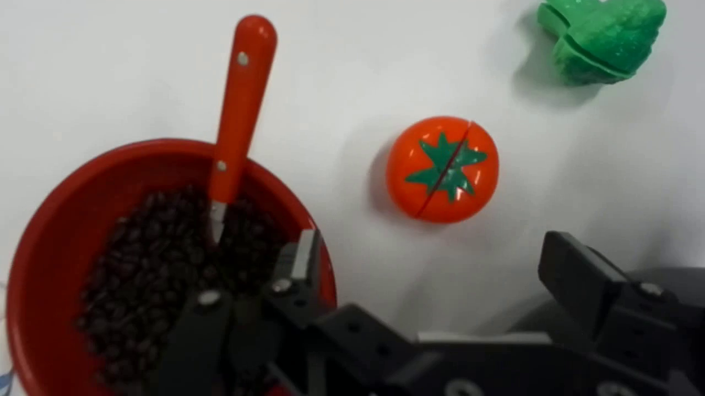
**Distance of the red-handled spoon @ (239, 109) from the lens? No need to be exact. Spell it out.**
one hundred seventy-three millimetres

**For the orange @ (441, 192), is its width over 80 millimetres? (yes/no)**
no

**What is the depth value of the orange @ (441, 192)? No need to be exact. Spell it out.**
one hundred ninety-seven millimetres

